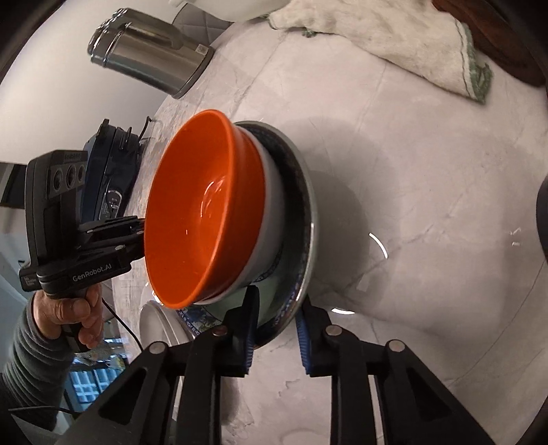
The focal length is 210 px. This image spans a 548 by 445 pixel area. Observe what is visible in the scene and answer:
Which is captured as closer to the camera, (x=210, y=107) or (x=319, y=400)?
(x=319, y=400)

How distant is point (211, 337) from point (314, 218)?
63 millimetres

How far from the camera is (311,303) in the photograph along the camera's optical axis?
0.136m

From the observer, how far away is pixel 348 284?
0.403 ft

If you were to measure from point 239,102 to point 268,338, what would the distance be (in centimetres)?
24.2

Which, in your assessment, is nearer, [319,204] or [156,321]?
[319,204]

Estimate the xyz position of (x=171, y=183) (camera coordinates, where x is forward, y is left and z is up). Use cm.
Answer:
(14.2, 7.9, 4.1)

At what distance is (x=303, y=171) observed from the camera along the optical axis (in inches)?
3.38

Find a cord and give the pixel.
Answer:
[122,323]

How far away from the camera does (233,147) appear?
0.068m

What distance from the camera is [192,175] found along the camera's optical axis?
143 mm

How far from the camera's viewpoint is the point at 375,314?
0.110 m

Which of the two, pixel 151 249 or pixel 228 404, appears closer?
pixel 151 249

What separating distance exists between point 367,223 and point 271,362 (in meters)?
0.130

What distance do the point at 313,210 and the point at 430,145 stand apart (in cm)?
9.4

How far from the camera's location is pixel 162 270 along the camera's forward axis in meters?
0.124

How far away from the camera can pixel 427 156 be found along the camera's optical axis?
0.096 metres

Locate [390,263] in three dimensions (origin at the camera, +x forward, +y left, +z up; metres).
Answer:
(0.109, -0.067, -0.015)

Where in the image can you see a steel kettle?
(150,58)
